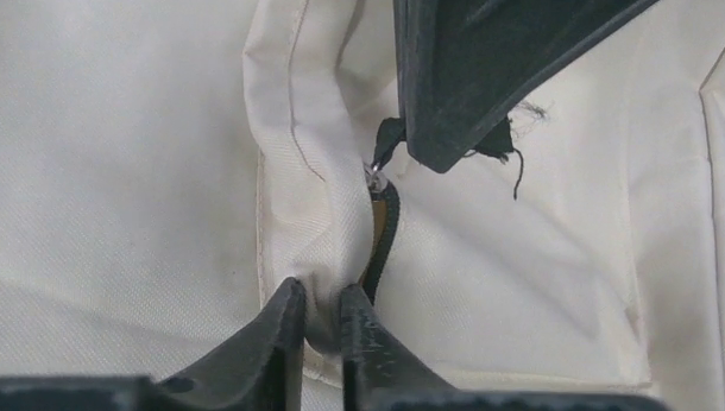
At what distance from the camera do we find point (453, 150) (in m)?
0.128

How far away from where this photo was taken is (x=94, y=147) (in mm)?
178

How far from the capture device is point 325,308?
0.141m

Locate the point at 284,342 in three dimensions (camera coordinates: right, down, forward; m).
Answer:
(-0.015, 0.026, 0.097)

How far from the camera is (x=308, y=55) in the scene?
202 mm

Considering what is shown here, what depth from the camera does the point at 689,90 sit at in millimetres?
263

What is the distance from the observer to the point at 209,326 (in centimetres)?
16.6

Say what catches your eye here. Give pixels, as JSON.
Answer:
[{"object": "zip", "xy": [390, 221]}]

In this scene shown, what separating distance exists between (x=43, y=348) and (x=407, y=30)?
0.459 feet

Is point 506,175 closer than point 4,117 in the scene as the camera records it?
No

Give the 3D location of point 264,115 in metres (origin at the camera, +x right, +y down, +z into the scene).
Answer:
(-0.035, -0.032, 0.183)

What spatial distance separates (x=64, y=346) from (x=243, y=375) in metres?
0.104

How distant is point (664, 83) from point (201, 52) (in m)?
0.224

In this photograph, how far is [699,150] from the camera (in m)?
0.253

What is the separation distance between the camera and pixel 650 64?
0.263 meters

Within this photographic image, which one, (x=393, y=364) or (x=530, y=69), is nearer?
(x=393, y=364)

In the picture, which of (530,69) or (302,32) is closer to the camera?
(530,69)

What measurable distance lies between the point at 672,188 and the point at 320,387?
0.197m
